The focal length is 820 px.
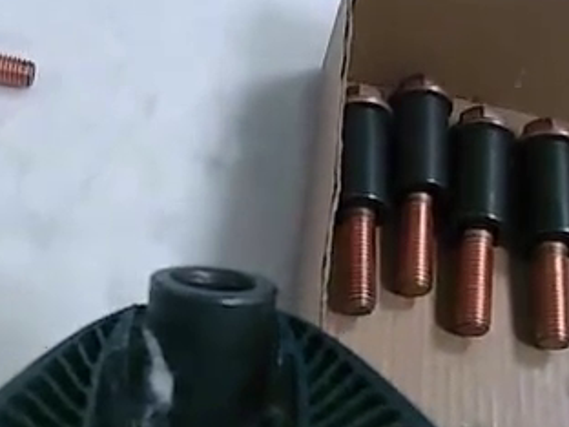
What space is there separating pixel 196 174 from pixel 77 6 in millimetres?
82

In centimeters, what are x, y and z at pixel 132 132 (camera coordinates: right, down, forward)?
(-4.7, -2.5, 25.4)

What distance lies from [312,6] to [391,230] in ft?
0.330

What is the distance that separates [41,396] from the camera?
109 mm

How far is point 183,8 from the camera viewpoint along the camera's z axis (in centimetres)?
28.9

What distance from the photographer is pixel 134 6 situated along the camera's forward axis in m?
0.286

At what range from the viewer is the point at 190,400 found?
0.123 metres

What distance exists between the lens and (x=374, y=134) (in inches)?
9.68

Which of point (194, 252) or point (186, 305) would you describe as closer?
point (186, 305)

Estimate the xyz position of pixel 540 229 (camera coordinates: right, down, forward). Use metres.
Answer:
(0.073, 0.004, 0.240)

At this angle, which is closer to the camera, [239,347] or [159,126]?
[239,347]

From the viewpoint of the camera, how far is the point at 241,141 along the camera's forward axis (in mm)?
259

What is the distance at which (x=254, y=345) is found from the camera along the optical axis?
124 mm

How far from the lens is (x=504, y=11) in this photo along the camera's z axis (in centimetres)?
25.3

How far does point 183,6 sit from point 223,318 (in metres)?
0.193

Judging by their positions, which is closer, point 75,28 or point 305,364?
point 305,364

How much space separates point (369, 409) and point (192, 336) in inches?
1.15

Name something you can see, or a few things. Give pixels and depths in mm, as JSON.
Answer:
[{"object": "black sleeve", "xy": [205, 393], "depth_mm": 122}]
